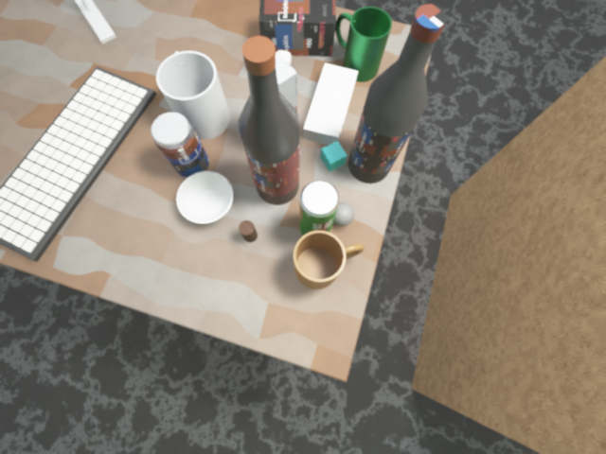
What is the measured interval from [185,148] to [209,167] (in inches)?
3.84

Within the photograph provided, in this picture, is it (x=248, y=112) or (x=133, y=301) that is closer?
(x=248, y=112)

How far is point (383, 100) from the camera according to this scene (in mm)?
414

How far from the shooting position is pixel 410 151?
4.510 feet

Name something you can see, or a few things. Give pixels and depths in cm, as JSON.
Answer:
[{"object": "box", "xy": [299, 26], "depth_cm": 61.4}, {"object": "cube", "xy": [333, 156], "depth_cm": 57.9}, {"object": "can", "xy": [317, 206], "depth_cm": 44.4}, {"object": "keyboard", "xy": [68, 161], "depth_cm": 58.8}]

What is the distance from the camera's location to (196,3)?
0.719 metres

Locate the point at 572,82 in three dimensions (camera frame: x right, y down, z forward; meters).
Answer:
(1.174, -0.629, 1.485)

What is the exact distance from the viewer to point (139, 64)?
0.671m

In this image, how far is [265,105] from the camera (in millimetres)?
363

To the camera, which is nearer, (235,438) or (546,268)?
(546,268)

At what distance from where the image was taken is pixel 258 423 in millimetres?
1081

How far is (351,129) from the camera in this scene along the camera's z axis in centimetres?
63.4

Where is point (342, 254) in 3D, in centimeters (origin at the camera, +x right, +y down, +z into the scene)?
(5.6, 4.0, 48.3)

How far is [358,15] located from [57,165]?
1.914ft

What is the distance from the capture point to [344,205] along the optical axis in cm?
54.8

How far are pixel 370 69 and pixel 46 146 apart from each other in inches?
23.48

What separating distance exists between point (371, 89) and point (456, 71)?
1320 mm

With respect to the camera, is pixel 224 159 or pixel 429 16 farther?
pixel 224 159
